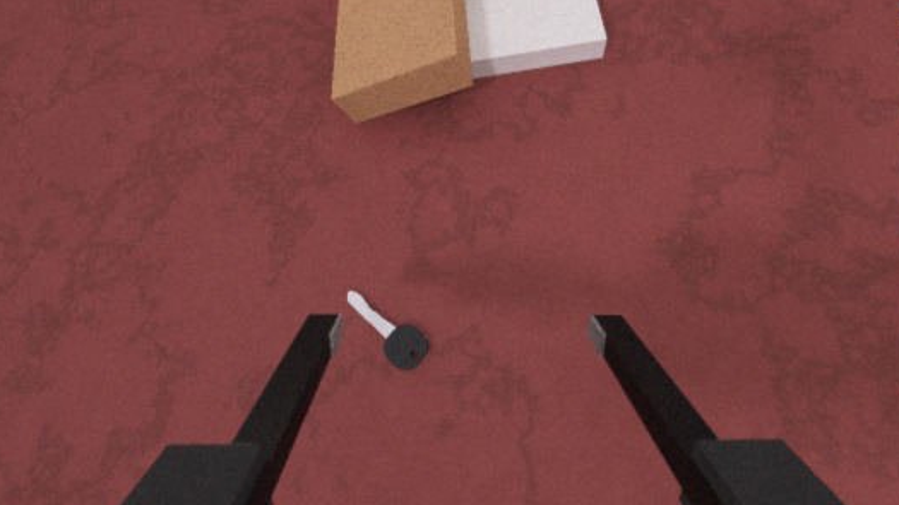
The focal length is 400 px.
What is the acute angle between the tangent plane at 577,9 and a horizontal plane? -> 0 deg
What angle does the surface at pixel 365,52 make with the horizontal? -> 13 deg
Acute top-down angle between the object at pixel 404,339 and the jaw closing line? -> 41 deg
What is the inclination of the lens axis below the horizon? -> 69 deg
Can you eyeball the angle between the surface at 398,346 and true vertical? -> 90 deg
